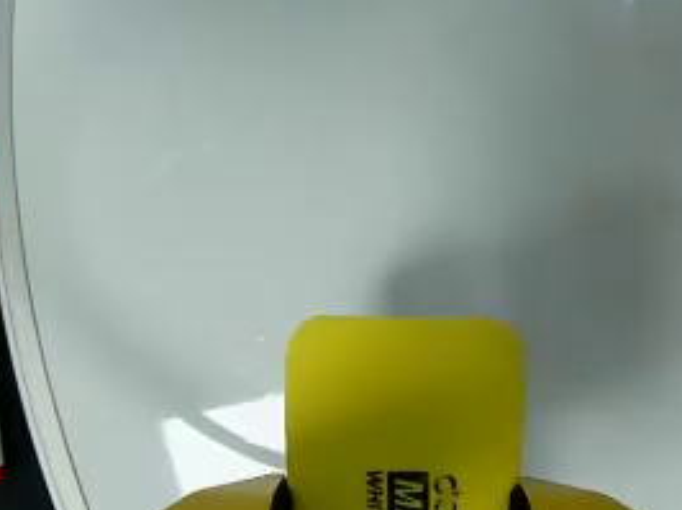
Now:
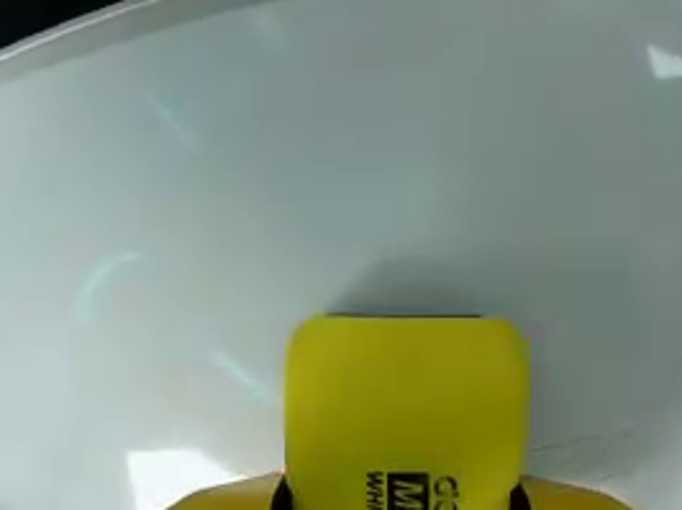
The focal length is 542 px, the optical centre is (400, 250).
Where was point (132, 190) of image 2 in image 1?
out of view
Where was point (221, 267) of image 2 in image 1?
out of view
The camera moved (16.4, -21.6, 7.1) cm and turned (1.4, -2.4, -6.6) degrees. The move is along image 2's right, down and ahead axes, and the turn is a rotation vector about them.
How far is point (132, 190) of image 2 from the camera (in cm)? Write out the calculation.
Same point in image 1: out of view, so can't triangulate
Depth ≈ 13.9 cm
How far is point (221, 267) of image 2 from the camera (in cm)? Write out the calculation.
Same point in image 1: out of view, so can't triangulate
Depth ≈ 13.6 cm
